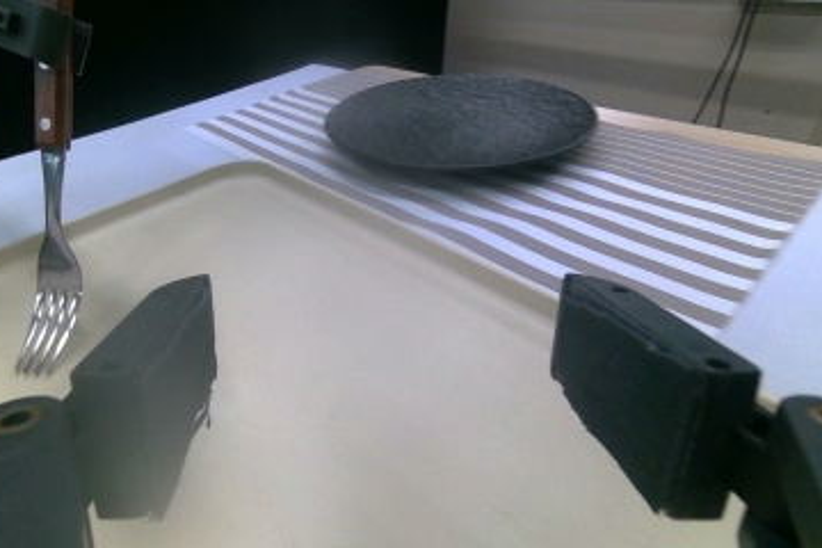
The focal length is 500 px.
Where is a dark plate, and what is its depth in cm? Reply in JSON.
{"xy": [455, 119], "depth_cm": 42.1}
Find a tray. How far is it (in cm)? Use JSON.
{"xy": [396, 437], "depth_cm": 18.4}
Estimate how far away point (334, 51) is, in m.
1.046
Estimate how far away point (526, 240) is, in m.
0.279
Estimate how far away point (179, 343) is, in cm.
7.5
